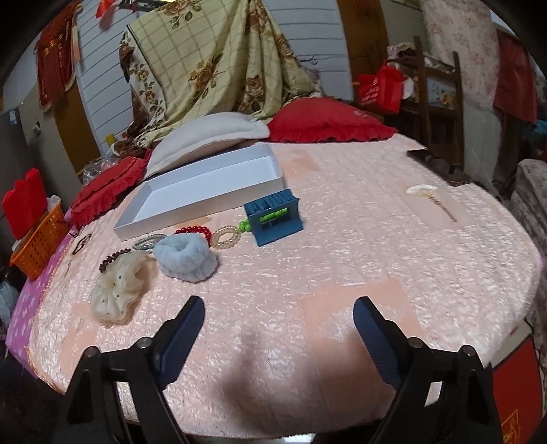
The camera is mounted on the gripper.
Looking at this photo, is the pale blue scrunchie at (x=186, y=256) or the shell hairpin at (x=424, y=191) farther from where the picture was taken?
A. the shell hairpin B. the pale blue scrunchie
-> A. the shell hairpin
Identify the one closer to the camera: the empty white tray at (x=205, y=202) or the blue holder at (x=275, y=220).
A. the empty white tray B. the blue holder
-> B. the blue holder
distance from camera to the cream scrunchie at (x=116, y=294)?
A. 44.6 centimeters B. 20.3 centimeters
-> B. 20.3 centimeters
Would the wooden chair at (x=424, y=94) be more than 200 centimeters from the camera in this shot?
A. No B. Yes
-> A. No
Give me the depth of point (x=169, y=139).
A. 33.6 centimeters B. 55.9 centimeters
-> B. 55.9 centimeters
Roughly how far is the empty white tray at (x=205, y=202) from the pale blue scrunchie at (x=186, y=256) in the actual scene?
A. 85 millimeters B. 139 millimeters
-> B. 139 millimeters
